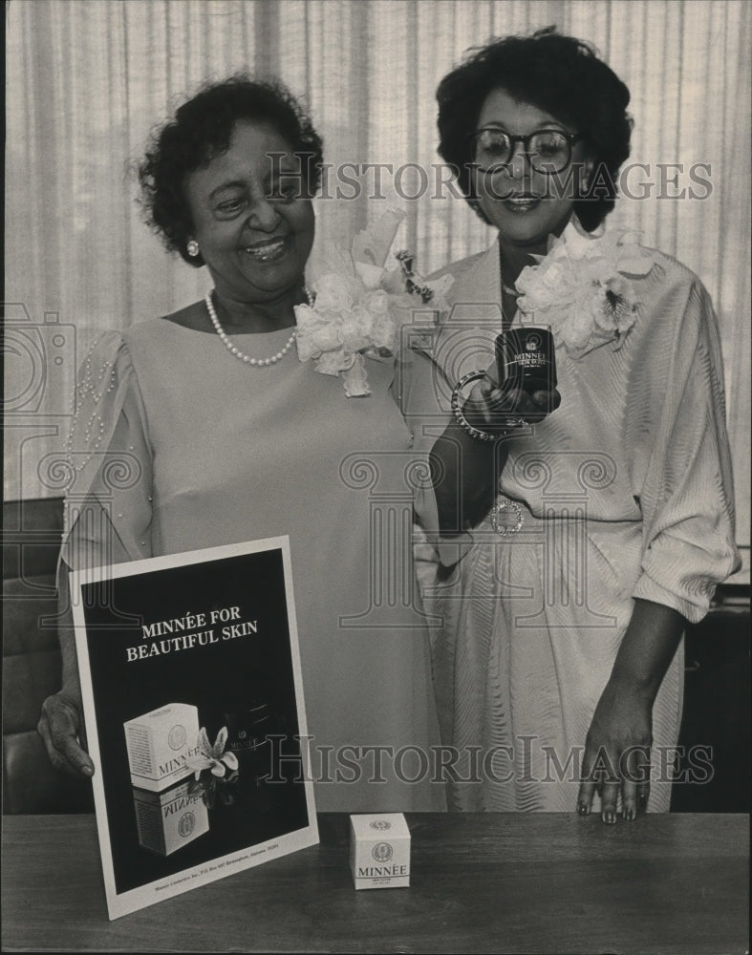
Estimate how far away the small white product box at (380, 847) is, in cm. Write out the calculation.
Edge pixels: (380, 814), (380, 889)
Actual size ≈ 7.6 cm
Size in pixels = 889 - 814 = 75 px
Focal length ≈ 950 px
Depth = focal length × actual size / size in pixels = 950 × 7.6 / 75 = 96.3 cm
